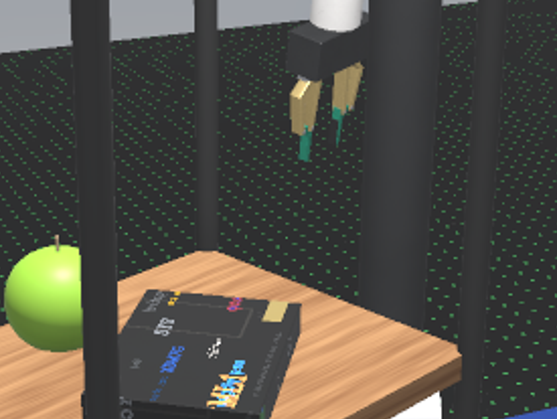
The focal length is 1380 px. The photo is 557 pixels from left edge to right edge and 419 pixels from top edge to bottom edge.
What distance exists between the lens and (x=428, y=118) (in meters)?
1.174

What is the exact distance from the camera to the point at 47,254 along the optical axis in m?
0.863

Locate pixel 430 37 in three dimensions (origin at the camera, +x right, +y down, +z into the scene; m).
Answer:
(0.124, -0.142, 1.145)

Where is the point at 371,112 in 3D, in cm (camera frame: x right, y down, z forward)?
(7.8, -8.2, 117.7)

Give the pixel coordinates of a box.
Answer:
[205, 365]

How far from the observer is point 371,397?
2.741 ft

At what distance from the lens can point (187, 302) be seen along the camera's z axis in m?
0.902

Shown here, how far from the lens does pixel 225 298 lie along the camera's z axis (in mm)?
909

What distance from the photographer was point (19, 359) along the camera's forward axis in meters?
0.869

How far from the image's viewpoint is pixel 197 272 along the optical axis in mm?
1003

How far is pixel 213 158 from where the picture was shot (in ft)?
3.326
